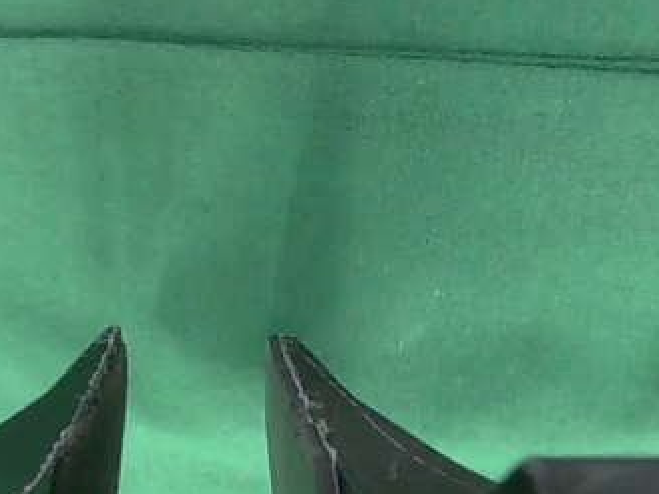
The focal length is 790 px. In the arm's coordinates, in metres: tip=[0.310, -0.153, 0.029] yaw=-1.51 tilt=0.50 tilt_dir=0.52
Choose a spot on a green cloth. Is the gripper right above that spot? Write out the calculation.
Green cloth: at (447, 73)
Spot straight below the gripper: (218, 309)
Error right in the picture ≈ 0.039 m
Error up in the picture ≈ 0.052 m
Picture right, in the arm's axes = (cos(yaw), sin(yaw)) = (cos(-1.51), sin(-1.51)) = (0.061, -0.998)
Picture up, in the arm's axes = (-sin(yaw), cos(yaw)) = (0.998, 0.061)
Move = error right × picture right + error up × picture up = 0.039 × (0.061, -0.998) + 0.052 × (0.998, 0.061) = (0.054, -0.036) m
Target = tip + move = (0.310, -0.153) + (0.054, -0.036) = (0.364, -0.189) m
Distance to move = √(0.054² + (-0.036)²) = 0.065 m
Lined up (within 0.02 m)? 0.065 ≥ 0.02, so no
